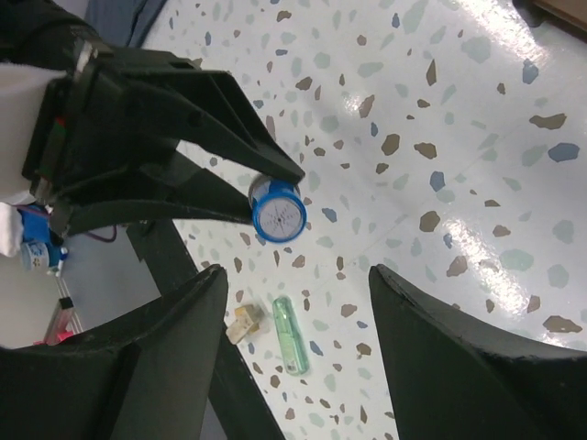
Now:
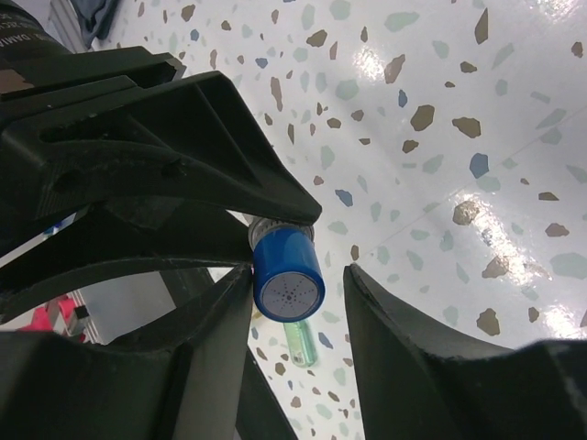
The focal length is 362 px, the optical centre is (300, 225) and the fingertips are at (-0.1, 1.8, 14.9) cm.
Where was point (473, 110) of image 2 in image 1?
[429, 137]
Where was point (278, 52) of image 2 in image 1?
[272, 95]
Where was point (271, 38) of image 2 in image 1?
[266, 84]
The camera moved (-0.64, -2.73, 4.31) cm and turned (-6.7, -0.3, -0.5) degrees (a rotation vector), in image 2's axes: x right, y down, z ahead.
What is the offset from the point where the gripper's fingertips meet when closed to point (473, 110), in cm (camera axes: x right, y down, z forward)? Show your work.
In image 1: (429, 137)
Lens distortion: small
Corrected for the turn = (429, 137) rotated by (6.7, 0.3, 0.5) degrees = (437, 92)
Shift in x = 437 - 473 = -36 px
Pixels from centre = 437 - 300 = 137 px
Depth = (focal length · move right - pixels from centre · move ahead) / shift = (362 · (-0.64) - 137 · 4.31) / (-36) = (-231.68 - 590.47) / (-36) = -822.15 / (-36) = 22.8 cm
Right of the camera = (x - centre x) · depth / focal length = (473 - 300) · 22.8 / 362 = 10.9 cm
Down from the camera = (y - centre y) · depth / focal length = (110 - 225) · 22.8 / 362 = -7.2 cm
From the fingertips = (right, down, depth) - fingertips = (10.9, -7.2, 22.8) - (-0.1, 1.8, 14.9) = (11.0, -9.0, 7.9) cm
Between the fingers? no
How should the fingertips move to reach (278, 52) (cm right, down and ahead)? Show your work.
In image 1: (272, 95)
Lens distortion: small
Corrected for the turn = (272, 95) rotated by (6.7, 0.3, 0.5) degrees = (274, 45)
Shift in y = 45 - 52 = -7 px, too small to triangulate
Estimated depth ≈ 31.6 cm
Right of the camera = (x - centre x) · depth / focal length = (278 - 300) · 31.6 / 362 = -1.9 cm
Down from the camera = (y - centre y) · depth / focal length = (52 - 225) · 31.6 / 362 = -15.1 cm
From the fingertips = (right, down, depth) - fingertips = (-1.9, -15.1, 31.6) - (-0.1, 1.8, 14.9) = (-1.8, -16.9, 16.7) cm
Between the fingers? no
